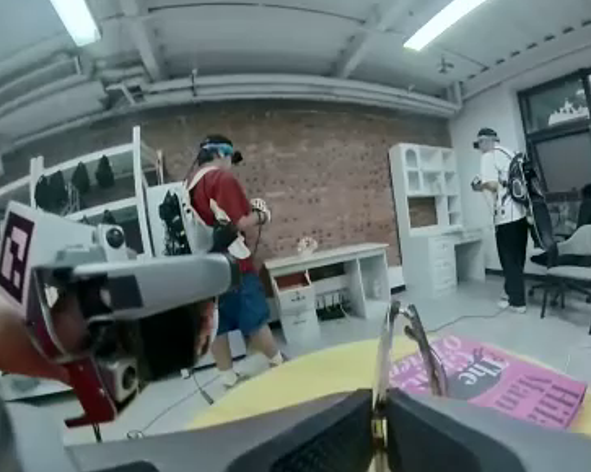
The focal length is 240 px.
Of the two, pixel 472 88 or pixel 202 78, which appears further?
pixel 472 88

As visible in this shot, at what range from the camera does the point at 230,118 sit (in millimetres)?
2764

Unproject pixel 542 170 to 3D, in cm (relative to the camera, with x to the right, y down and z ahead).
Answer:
(309.5, -102.1, 210.6)

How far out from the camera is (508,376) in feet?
0.658

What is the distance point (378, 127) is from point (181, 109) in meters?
2.398

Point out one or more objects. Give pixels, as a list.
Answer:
- glasses (402, 331)

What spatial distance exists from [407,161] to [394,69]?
127.8cm

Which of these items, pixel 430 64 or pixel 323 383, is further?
pixel 430 64

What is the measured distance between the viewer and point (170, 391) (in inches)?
70.19

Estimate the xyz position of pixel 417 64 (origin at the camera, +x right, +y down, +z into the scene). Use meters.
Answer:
(1.377, -2.275, 2.583)

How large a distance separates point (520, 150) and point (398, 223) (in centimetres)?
195.9

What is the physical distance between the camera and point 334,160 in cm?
296.6

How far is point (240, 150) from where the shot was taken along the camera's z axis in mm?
2771

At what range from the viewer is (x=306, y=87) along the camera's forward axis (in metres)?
2.575

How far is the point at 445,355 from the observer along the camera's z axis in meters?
0.298

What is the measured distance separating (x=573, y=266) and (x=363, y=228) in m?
2.395

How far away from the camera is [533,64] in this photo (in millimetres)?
1725

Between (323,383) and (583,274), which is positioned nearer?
(323,383)
